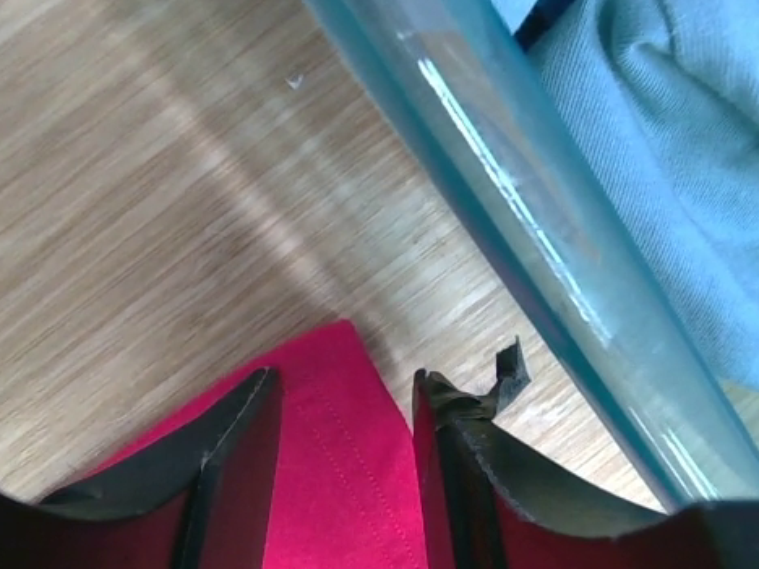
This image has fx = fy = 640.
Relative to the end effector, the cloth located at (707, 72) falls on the right.
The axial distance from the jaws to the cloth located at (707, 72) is 0.8 centimetres.
